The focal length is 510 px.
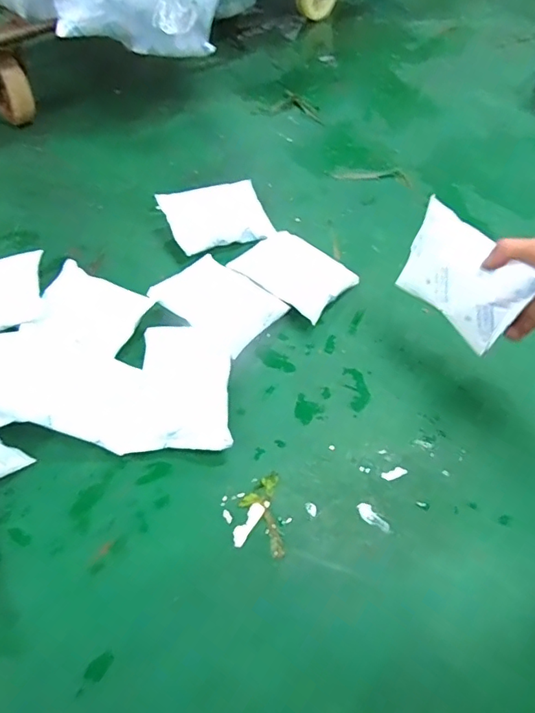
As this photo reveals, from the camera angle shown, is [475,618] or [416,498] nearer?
[475,618]

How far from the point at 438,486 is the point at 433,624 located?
0.141 m

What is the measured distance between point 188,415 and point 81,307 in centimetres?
21.3

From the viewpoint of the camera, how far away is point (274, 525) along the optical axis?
53.4 centimetres

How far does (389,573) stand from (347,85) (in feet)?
3.568

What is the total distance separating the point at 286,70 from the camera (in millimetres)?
1237

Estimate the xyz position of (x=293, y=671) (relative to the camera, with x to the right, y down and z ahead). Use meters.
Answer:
(0.022, 0.278, 0.449)

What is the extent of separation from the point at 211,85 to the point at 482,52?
0.735 m

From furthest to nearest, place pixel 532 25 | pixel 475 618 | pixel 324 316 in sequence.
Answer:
1. pixel 532 25
2. pixel 324 316
3. pixel 475 618

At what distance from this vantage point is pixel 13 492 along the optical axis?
0.554 meters

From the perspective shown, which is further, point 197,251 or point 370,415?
point 197,251

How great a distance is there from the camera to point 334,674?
0.454 metres

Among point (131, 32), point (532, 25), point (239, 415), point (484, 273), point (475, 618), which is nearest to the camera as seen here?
point (475, 618)

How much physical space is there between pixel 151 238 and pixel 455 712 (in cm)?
72.1

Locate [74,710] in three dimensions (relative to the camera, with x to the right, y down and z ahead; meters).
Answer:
(-0.164, 0.300, 0.433)

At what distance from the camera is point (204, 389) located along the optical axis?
1.995 ft

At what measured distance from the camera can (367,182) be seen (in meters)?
0.940

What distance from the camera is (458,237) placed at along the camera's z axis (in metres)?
0.568

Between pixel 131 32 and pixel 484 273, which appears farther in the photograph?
pixel 131 32

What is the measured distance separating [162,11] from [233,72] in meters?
0.402

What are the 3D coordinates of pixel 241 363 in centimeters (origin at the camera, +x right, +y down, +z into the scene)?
(-3.4, 1.0, 66.8)

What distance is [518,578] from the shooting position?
510 mm

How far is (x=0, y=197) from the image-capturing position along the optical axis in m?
0.891
